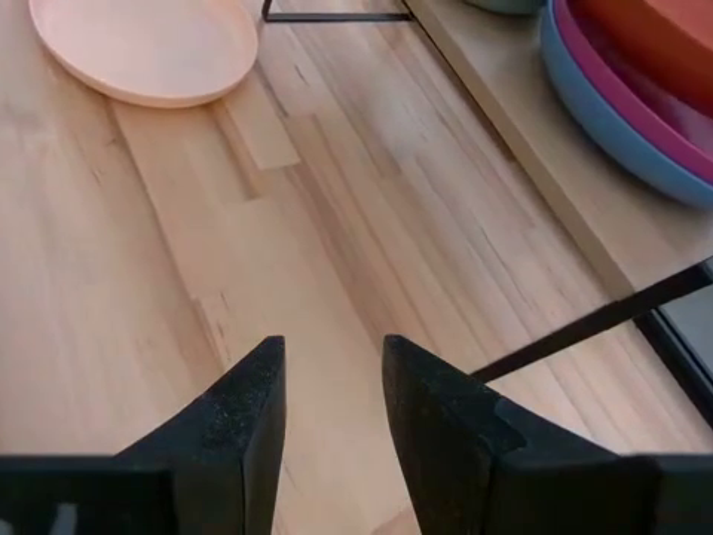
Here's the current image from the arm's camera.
1. Tapping the blue plate near (626, 134) on its left edge sends it which way, away from the centre or toward the centre of the image? Answer in JSON.
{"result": "away from the centre"}
2. Is the magenta plate near (698, 127) neither left of the centre nor in the exact middle of the photo? Answer in JSON.
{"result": "yes"}
